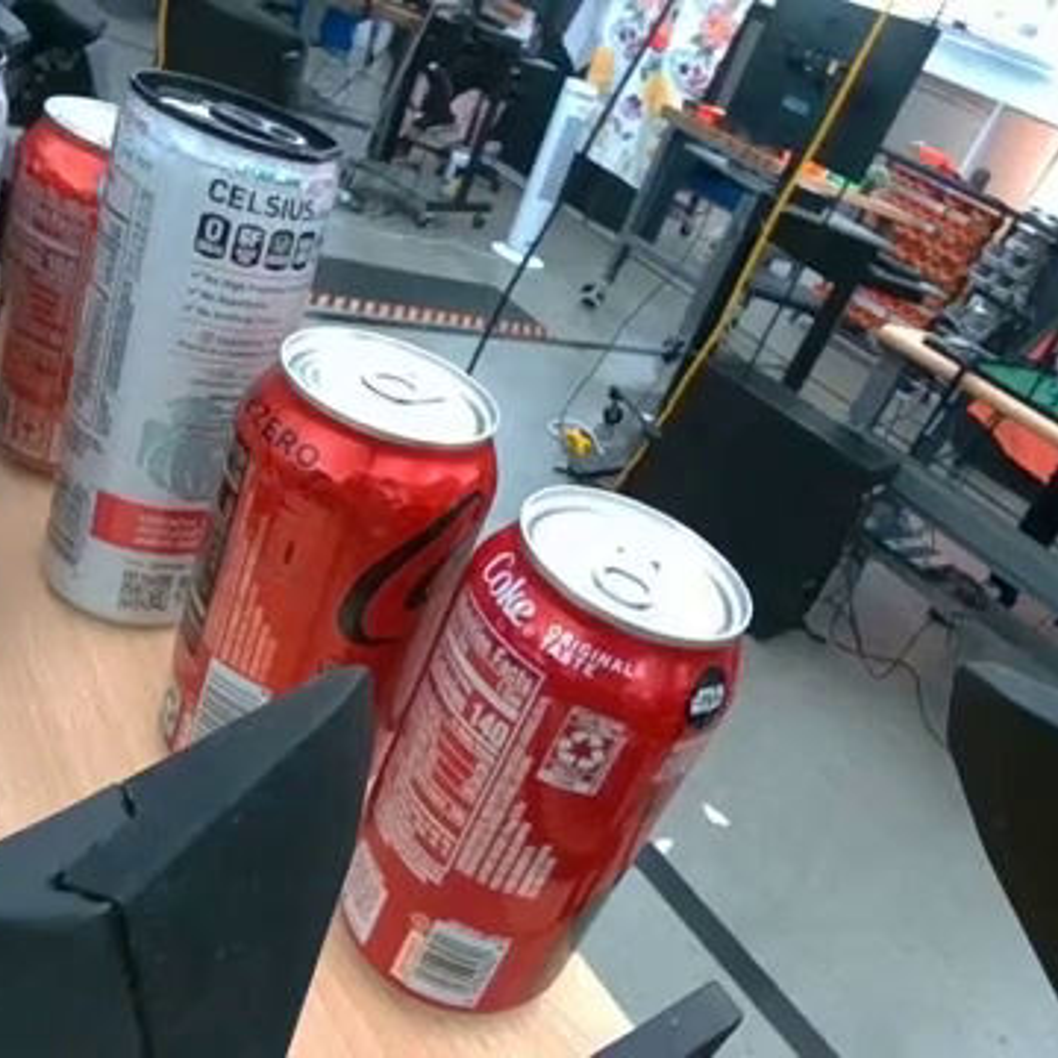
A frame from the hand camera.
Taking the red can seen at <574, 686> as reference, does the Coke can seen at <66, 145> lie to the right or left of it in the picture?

left

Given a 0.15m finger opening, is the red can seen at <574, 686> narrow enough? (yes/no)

yes

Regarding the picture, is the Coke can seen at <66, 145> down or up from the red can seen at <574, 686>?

up

